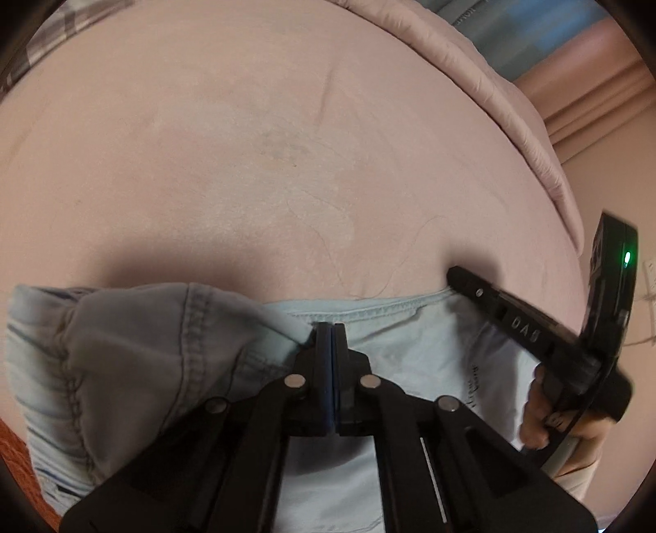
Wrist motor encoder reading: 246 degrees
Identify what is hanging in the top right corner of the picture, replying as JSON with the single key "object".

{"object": "pink curtain"}

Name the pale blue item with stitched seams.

a denim garment

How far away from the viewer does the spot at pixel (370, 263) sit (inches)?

5.1

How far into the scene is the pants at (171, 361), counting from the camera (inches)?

2.9

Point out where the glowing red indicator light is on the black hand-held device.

The light is green, near its top.

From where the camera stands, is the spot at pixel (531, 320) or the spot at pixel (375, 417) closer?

spot at pixel (375, 417)

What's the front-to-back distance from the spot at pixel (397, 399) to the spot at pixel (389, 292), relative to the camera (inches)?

2.6

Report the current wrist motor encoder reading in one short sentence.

The wrist motor encoder reads 246 degrees.

